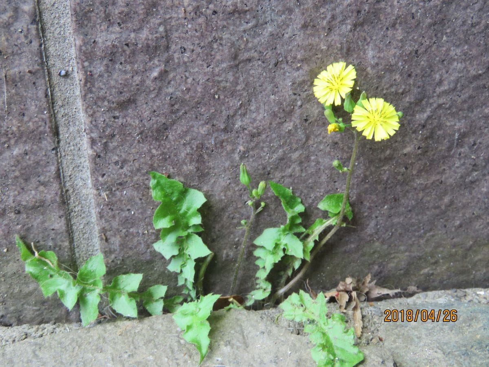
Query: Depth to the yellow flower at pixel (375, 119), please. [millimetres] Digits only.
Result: 157
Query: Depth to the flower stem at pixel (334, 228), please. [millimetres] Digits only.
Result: 171
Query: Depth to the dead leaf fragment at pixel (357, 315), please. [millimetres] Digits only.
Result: 171
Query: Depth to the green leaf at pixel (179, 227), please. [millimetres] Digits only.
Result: 166
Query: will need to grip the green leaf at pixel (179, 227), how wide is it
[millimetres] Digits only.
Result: 12
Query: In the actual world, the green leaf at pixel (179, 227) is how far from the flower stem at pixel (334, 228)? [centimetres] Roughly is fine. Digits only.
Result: 4
